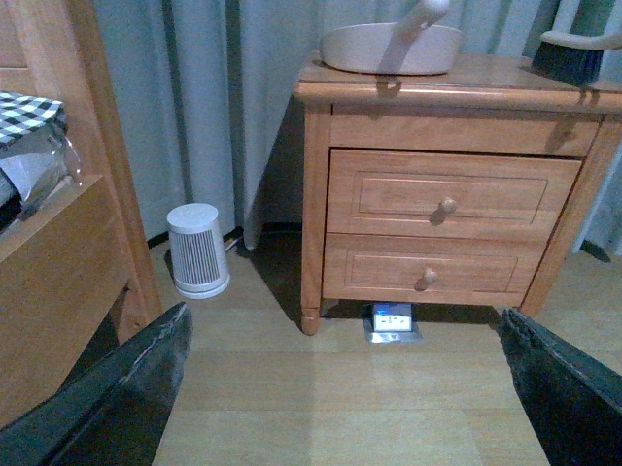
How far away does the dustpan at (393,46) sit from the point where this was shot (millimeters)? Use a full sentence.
Along the camera's viewing axis, the dustpan at (393,46) is 536mm out.

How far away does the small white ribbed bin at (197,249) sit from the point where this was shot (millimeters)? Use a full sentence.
Along the camera's viewing axis, the small white ribbed bin at (197,249) is 832mm out.

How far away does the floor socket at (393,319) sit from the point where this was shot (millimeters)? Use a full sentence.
Along the camera's viewing axis, the floor socket at (393,319) is 788mm out.

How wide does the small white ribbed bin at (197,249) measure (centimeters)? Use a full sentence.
Width-wise, the small white ribbed bin at (197,249) comes in at 11.6cm.

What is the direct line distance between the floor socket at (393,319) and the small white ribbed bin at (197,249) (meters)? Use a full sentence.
The small white ribbed bin at (197,249) lies at a distance from the floor socket at (393,319) of about 0.436m.

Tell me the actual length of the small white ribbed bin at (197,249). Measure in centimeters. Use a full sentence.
The span of the small white ribbed bin at (197,249) along its longest direction is 22.0cm.

